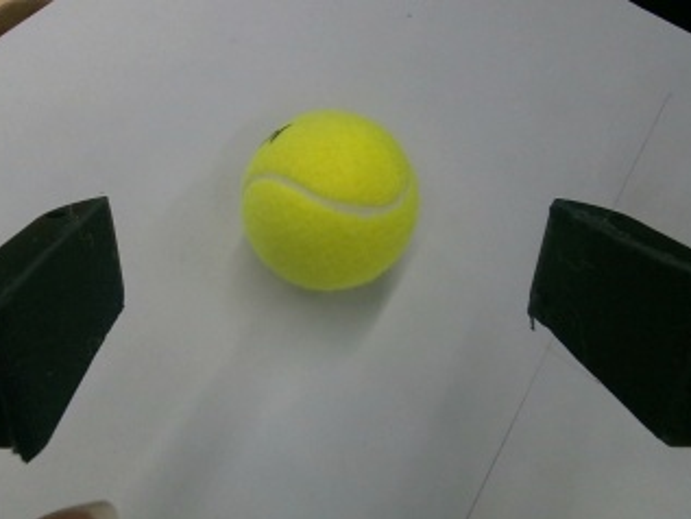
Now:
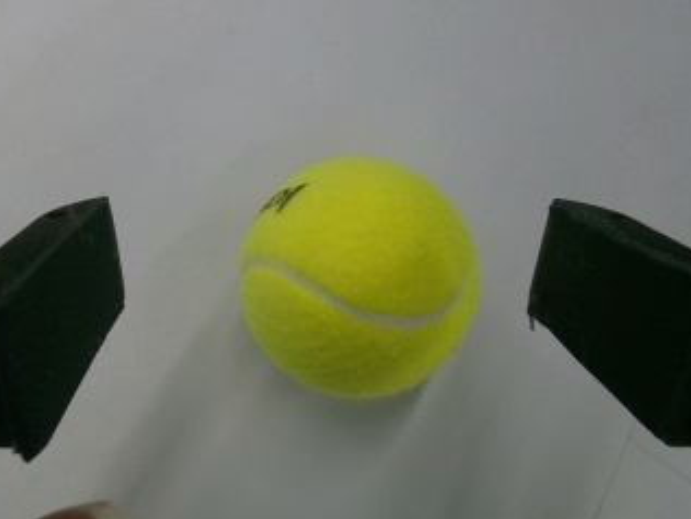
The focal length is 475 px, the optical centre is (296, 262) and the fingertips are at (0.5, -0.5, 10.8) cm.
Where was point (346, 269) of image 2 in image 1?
[319, 170]
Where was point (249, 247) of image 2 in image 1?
[249, 170]
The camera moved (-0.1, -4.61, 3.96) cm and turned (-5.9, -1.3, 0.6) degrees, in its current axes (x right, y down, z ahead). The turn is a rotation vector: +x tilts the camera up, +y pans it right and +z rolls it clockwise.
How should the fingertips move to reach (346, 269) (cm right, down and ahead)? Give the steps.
Same point in image 1: (319, 170)
Lens distortion: small
With the camera's turn undone = (319, 170) rotated by (5.9, 1.3, -0.6) degrees = (329, 118)
Shift in y = 118 − 269 = -151 px
Pixels from centre = 118 − 262 = -144 px
Depth = (focal length × move down − pixels from centre × move ahead) / shift = (475 × (-4.61) − (-144) × 3.96) / (-151) = (-2189.75 − (-570.24)) / (-151) = -1619.51 / (-151) = 10.7 cm
Right of the camera = (x − centre x) × depth / focal length = (346 − 296) × 10.7 / 475 = 1.1 cm
Down from the camera = (y − centre y) × depth / focal length = (269 − 262) × 10.7 / 475 = 0.2 cm
Offset = (right, down, depth) − fingertips = (1.1, 0.2, 10.7) − (0.5, -0.5, 10.8) = (0.6, 0.7, -0.1) cm
If I closed now, would that point be between the fingertips? yes
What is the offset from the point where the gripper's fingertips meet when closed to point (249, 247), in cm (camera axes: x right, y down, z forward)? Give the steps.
Same point in image 1: (249, 170)
Lens distortion: small
With the camera's turn undone = (249, 170) rotated by (5.9, 1.3, -0.6) degrees = (258, 119)
Shift in y = 119 − 247 = -128 px
Pixels from centre = 119 − 262 = -143 px
Depth = (focal length × move down − pixels from centre × move ahead) / shift = (475 × (-4.61) − (-143) × 3.96) / (-128) = (-2189.75 − (-566.28)) / (-128) = -1623.47 / (-128) = 12.7 cm
Right of the camera = (x − centre x) × depth / focal length = (249 − 296) × 12.7 / 475 = -1.3 cm
Down from the camera = (y − centre y) × depth / focal length = (247 − 262) × 12.7 / 475 = -0.4 cm
Offset = (right, down, depth) − fingertips = (-1.3, -0.4, 12.7) − (0.5, -0.5, 10.8) = (-1.8, 0.1, 1.9) cm
If I closed now, would that point be between the fingertips? no
